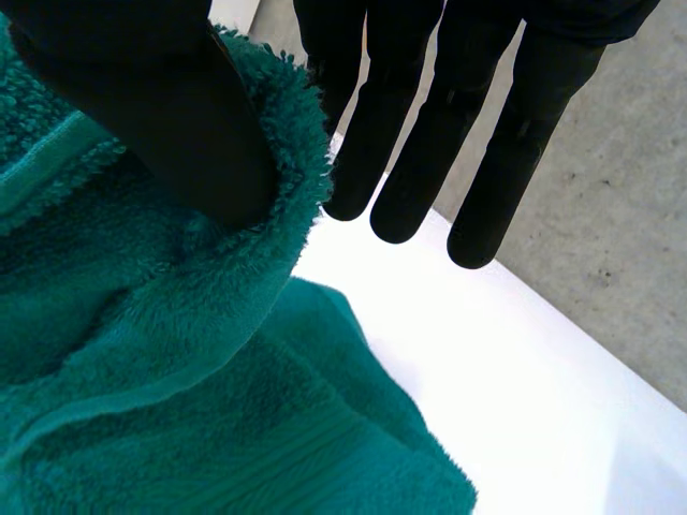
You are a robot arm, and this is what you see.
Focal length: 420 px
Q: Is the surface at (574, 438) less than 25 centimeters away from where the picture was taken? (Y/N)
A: N.
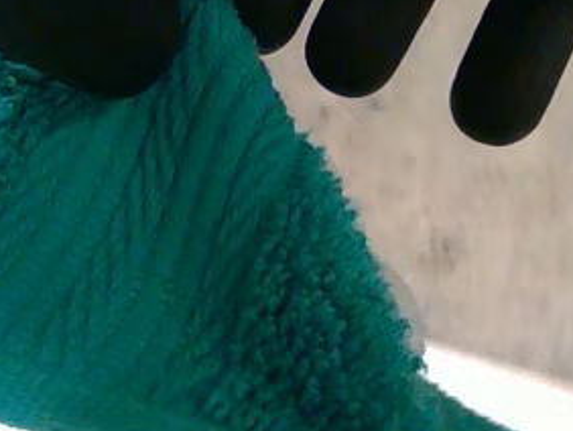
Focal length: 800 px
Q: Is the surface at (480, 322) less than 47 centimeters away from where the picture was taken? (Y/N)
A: N.
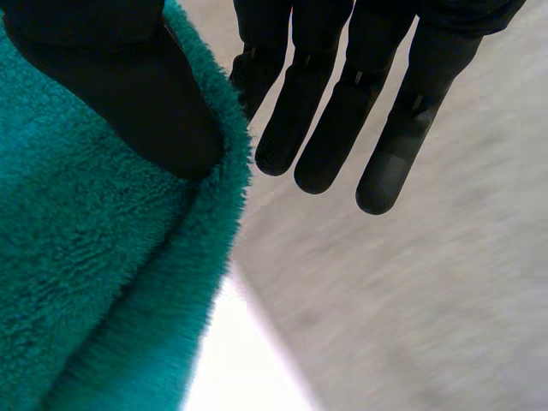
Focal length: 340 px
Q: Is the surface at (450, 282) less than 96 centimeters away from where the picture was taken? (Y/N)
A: Y.
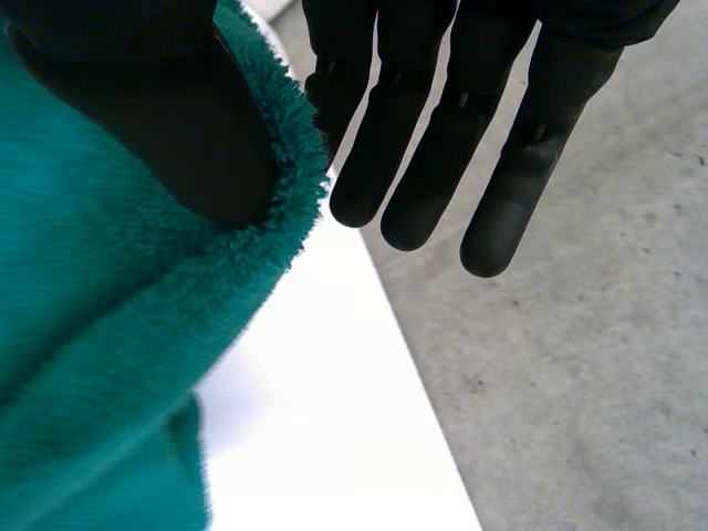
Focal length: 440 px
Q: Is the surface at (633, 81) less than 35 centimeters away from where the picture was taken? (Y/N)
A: N.
